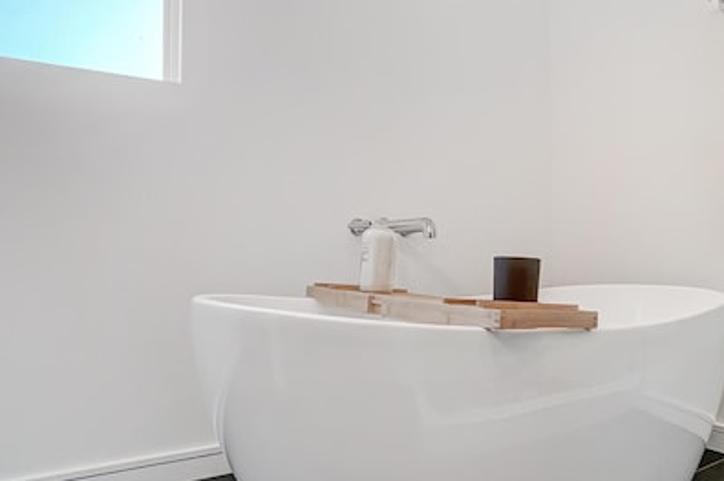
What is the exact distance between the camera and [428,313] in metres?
0.97

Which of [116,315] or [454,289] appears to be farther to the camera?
[454,289]

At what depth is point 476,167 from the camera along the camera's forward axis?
2.07 meters

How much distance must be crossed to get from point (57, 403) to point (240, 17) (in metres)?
1.22

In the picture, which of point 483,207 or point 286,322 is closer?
point 286,322

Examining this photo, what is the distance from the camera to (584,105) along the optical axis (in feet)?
6.98

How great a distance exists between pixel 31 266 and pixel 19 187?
0.20m

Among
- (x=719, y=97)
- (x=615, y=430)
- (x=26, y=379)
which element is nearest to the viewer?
(x=615, y=430)

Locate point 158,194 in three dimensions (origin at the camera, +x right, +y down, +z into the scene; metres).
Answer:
(-0.57, -0.13, 1.52)

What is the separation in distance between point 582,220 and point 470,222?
1.64ft

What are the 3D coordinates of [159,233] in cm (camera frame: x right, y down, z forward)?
(-56, -2, 152)

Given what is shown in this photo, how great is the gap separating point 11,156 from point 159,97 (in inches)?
15.5

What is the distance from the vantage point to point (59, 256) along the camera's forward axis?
1.41 metres

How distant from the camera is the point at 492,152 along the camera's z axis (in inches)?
83.2

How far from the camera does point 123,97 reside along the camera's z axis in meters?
1.49

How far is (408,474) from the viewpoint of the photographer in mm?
780

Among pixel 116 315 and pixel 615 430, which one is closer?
pixel 615 430

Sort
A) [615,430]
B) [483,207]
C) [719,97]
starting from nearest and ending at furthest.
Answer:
[615,430] → [719,97] → [483,207]

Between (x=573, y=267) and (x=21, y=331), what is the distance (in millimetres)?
1924

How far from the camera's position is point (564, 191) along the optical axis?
220 centimetres

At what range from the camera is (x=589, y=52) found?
212 cm

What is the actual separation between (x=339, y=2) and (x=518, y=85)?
0.86 meters

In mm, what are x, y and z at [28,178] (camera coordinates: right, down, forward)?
(-834, -154, 1386)
